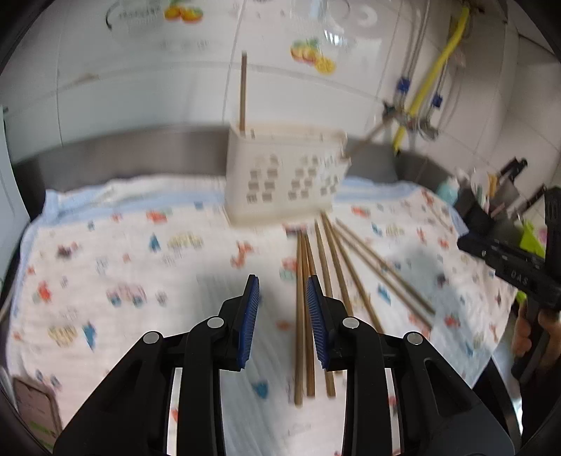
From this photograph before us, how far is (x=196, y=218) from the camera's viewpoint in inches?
12.29

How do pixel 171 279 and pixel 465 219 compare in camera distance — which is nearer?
pixel 171 279

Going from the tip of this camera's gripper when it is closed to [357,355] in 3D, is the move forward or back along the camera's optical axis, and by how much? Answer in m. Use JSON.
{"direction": "back", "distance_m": 0.072}

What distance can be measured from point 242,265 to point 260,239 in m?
0.06

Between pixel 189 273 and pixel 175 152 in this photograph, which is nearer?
pixel 189 273

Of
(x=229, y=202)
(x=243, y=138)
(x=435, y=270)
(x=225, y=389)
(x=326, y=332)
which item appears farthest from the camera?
(x=435, y=270)

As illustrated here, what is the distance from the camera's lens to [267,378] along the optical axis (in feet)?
0.55

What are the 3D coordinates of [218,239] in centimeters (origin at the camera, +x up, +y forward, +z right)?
(-1.7, 29.1, -9.0)

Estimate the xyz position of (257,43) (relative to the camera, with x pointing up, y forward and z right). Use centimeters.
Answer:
(30.4, 26.1, -4.3)

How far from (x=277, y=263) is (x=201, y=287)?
0.340 ft

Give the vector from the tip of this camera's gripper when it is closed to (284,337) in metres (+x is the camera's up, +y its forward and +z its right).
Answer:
(-0.082, 0.076, 0.002)

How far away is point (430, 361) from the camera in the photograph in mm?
49

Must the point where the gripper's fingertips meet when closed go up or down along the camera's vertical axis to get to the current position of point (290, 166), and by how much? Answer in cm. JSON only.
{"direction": "up", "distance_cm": 11.3}

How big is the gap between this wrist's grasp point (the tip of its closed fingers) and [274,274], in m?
0.14

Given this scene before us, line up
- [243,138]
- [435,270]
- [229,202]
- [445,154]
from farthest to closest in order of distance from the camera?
[445,154] → [435,270] → [229,202] → [243,138]

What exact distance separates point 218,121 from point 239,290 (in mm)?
286

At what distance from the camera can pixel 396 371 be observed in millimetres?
58

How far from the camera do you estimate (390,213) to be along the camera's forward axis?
44.9cm

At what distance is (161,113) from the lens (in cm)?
28.5

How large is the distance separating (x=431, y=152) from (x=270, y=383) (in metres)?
0.78

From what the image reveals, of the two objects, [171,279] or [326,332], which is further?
[171,279]

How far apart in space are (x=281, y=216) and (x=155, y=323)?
23.4 centimetres

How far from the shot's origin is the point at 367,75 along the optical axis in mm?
358

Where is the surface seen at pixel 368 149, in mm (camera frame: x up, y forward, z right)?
(187, 471, 206)

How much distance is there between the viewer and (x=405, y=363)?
55 millimetres

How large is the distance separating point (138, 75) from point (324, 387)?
1.597ft

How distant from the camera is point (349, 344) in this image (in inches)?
2.69
